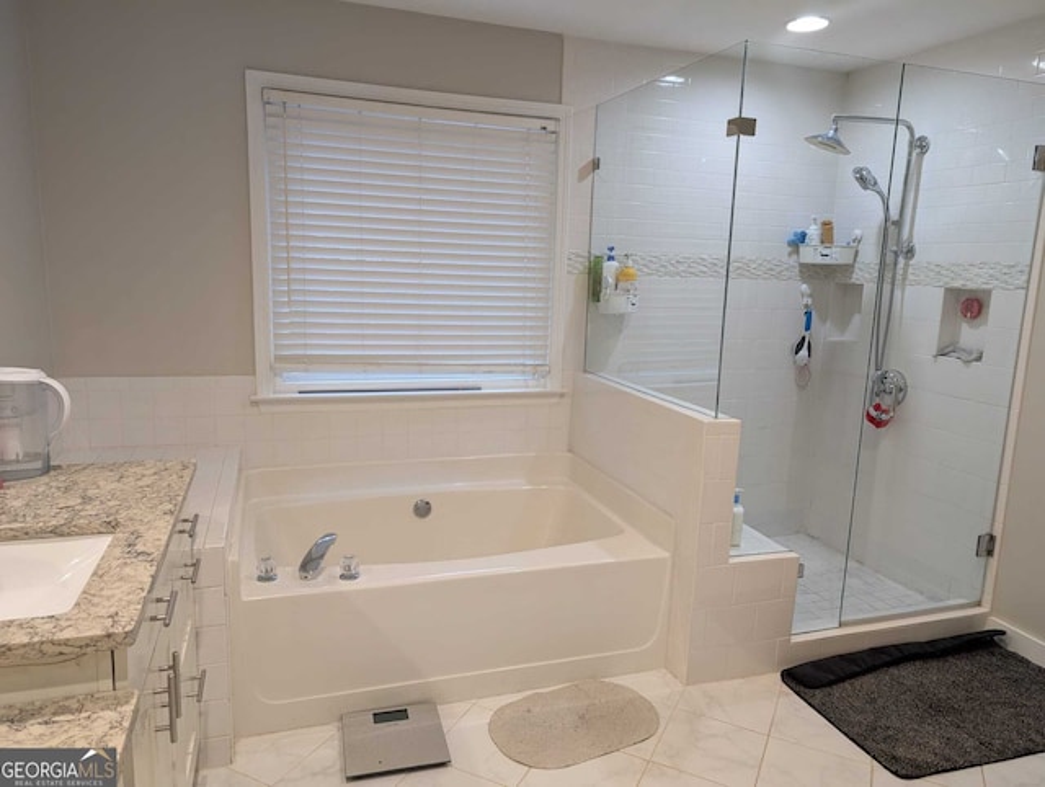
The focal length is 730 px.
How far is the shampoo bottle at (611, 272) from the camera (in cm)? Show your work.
Opposite edges: (612, 245), (609, 296)
Actual size ~ 22.7 cm
Size in pixels = sqrt((612 - 609)**2 + (296 - 245)**2) = 51 px
Distance from the camera = focal length * actual size / size in pixels = 730 * 22.7 / 51 = 324.9 cm
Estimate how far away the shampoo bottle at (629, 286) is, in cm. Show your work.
Opposite edges: (629, 255), (626, 312)
Actual size ~ 25.1 cm
Size in pixels = sqrt((629 - 626)**2 + (312 - 255)**2) = 57 px
Distance from the camera = focal length * actual size / size in pixels = 730 * 25.1 / 57 = 321.5 cm
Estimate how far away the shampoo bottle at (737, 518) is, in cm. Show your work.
Opposite edges: (739, 488), (736, 548)
Actual size ~ 22.2 cm
Size in pixels = sqrt((739 - 736)**2 + (548 - 488)**2) = 60 px
Distance from the camera = focal length * actual size / size in pixels = 730 * 22.2 / 60 = 270.1 cm
